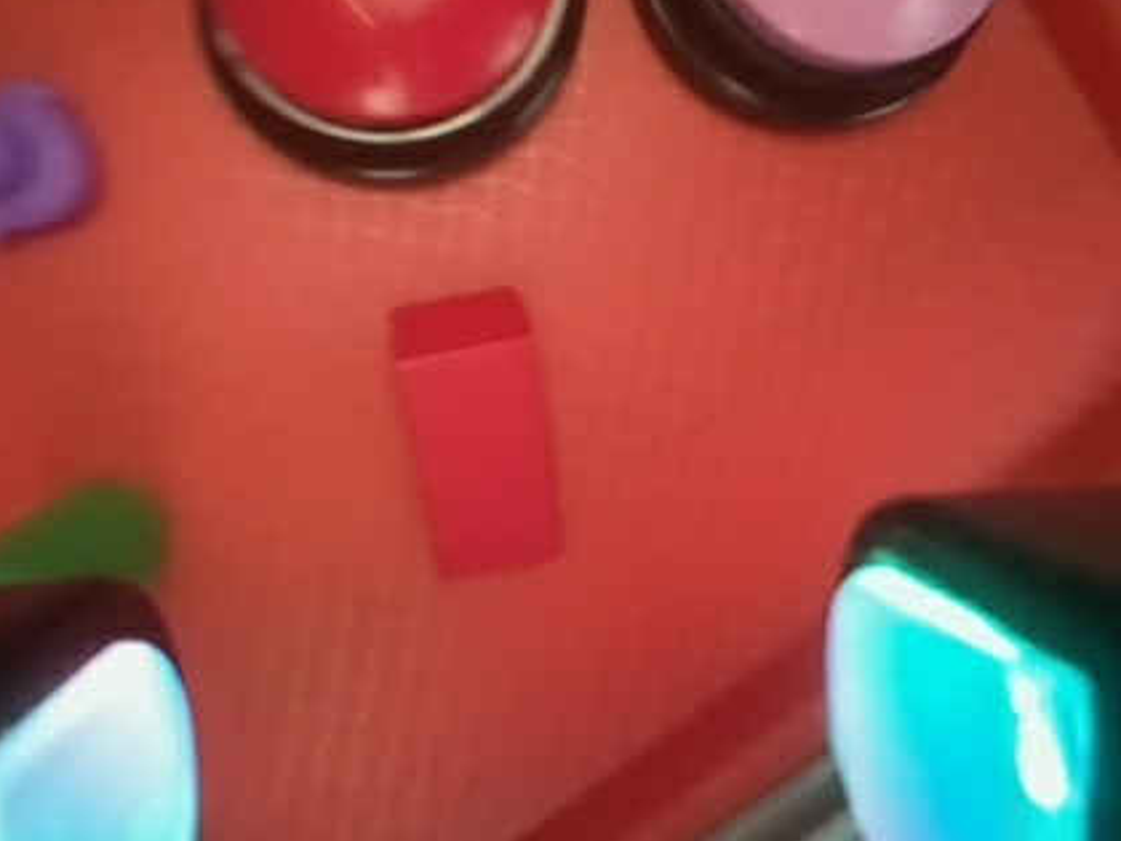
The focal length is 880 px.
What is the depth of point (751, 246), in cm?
21.4
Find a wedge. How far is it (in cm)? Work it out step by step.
Position in the image: (476, 425)
Edge pixels: (453, 297), (507, 567)
Span in pixels = sqrt((507 - 453)**2 + (567 - 297)**2) = 275 px
Real span ~ 6.5 cm
Distance from the camera = focal length * real span / span in pixels = 880 * 6.5 / 275 = 20.8 cm
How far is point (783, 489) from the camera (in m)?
0.216
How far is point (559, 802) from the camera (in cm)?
21.5
